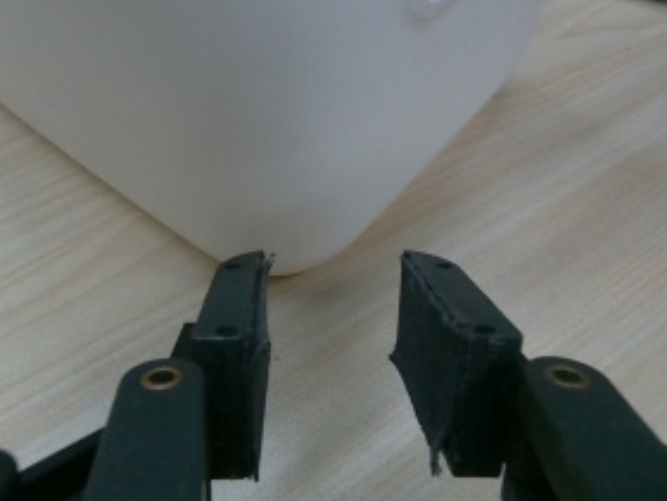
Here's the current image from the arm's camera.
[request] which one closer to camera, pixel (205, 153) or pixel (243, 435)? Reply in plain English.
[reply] Pixel (243, 435) is nearer.
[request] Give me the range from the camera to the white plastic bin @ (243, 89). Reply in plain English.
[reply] Estimated at 11.0 cm.
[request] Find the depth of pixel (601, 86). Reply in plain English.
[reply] About 23.5 cm.
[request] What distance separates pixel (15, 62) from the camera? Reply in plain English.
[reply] It's 16.6 cm away.
